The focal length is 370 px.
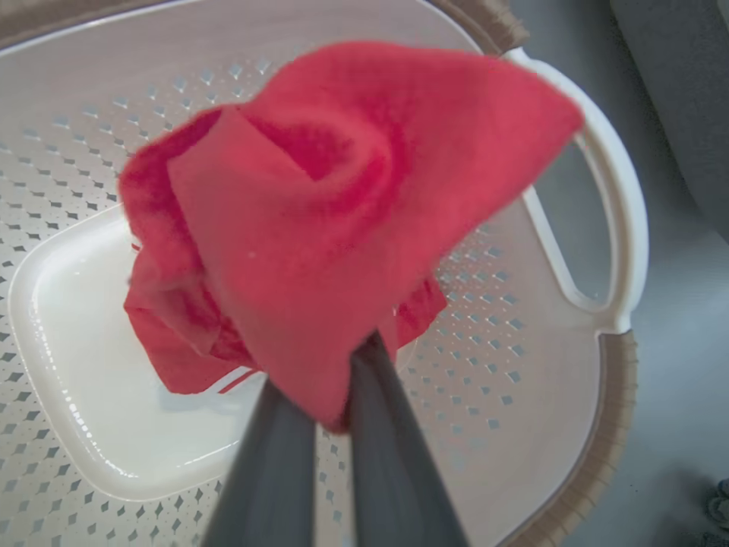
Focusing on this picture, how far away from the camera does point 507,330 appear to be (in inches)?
7.59

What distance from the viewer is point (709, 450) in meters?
0.37

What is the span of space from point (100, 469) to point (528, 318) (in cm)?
26.7

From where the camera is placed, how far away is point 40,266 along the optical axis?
8.58 inches

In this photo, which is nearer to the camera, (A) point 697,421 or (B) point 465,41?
(B) point 465,41

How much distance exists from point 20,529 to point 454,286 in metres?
0.26

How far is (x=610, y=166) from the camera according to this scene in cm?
12.4

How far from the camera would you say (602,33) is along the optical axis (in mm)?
341

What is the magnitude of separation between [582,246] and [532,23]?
0.667ft

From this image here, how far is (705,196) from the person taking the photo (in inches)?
11.95

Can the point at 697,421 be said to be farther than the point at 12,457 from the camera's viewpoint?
Yes

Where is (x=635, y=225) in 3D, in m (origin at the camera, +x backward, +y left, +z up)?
(-0.126, -0.090, 0.016)

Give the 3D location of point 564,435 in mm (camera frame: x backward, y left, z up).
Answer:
(-152, -80, -65)

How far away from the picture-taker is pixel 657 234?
1.146 ft

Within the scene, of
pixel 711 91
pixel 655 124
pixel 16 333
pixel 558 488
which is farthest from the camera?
pixel 655 124

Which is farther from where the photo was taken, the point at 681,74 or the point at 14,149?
the point at 681,74

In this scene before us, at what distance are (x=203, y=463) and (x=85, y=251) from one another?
16.0cm

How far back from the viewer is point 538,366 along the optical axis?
17.3 centimetres

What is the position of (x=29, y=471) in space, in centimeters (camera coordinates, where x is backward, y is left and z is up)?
(-18.5, 18.2, -10.8)

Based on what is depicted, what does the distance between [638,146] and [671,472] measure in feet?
1.01

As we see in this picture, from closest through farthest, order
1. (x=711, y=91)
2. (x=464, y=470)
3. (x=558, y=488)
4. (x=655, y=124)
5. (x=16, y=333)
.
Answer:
(x=558, y=488) < (x=464, y=470) < (x=16, y=333) < (x=711, y=91) < (x=655, y=124)

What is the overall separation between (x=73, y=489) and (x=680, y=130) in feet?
1.61

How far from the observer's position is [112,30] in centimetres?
11.7
